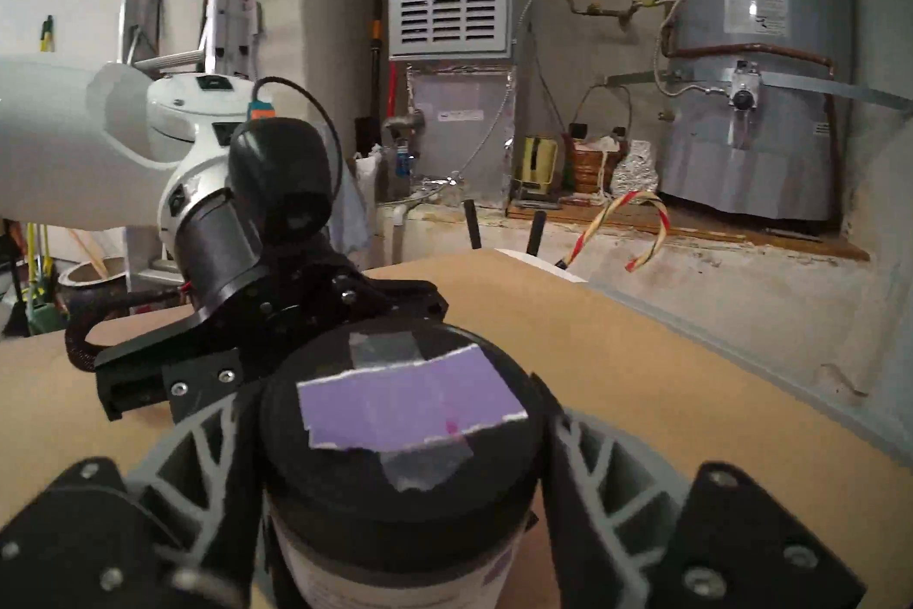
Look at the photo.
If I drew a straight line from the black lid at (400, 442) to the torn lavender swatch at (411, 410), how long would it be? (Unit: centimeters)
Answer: 1.0 centimeters
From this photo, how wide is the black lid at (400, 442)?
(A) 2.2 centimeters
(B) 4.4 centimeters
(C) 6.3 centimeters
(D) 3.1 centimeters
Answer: C
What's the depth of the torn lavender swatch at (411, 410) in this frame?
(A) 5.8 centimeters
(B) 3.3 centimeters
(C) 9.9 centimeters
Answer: C
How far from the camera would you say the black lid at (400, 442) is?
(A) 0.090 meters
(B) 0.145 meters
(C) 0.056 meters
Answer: A
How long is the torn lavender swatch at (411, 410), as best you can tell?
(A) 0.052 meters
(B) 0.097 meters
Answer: A
